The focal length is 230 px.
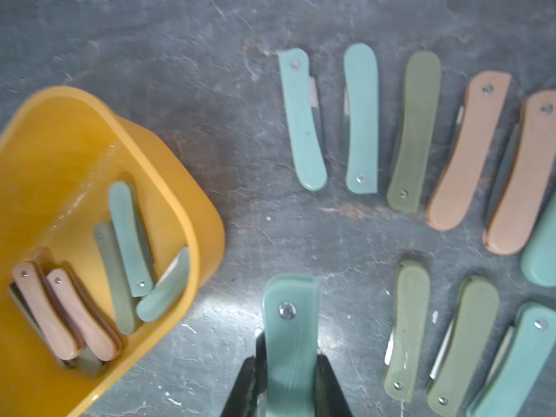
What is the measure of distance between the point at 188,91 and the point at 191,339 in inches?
8.31

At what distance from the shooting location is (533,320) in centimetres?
15.2

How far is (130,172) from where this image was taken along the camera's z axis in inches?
8.75

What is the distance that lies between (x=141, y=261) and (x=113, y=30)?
19.8cm

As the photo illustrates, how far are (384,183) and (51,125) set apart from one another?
248 mm

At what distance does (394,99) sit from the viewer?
6.59 inches

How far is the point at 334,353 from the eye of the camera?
0.195 metres

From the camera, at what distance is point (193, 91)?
204 mm

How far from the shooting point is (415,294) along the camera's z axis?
0.168m

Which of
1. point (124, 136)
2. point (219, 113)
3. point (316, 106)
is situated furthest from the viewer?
point (219, 113)

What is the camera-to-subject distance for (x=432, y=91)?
0.505 ft

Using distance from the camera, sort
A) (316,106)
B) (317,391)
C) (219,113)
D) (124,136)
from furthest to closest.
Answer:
(219,113)
(316,106)
(124,136)
(317,391)

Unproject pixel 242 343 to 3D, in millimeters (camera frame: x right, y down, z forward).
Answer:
(-32, 114, 214)

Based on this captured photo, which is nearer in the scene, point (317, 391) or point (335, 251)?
point (317, 391)

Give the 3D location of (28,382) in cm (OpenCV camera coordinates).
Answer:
(-21.1, 13.7, 20.5)

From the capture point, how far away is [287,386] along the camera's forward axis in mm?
86

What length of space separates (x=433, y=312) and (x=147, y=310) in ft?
0.789

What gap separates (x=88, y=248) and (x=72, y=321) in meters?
0.065

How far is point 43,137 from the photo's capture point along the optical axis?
179 mm

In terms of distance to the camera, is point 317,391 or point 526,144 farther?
point 526,144

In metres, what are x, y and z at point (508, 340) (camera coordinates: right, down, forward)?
(0.164, 0.088, 0.161)

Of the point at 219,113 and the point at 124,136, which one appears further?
the point at 219,113

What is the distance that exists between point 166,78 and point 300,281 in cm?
21.1
